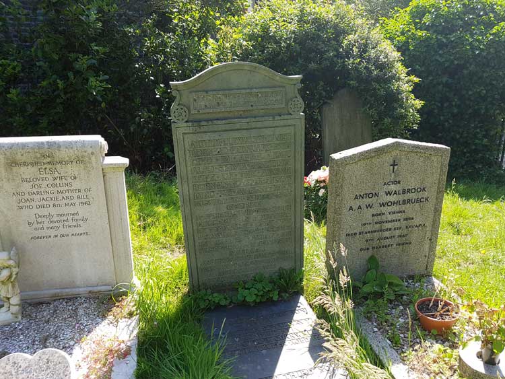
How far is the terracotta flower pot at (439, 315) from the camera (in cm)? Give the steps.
Endpoints: (417, 316), (456, 316)
Physical size: about 28.9 cm
Size in pixels = 456 - 417 = 39 px
Focal length: about 410 px
Depth = focal length * physical size / size in pixels = 410 * 28.9 / 39 = 303.8 cm
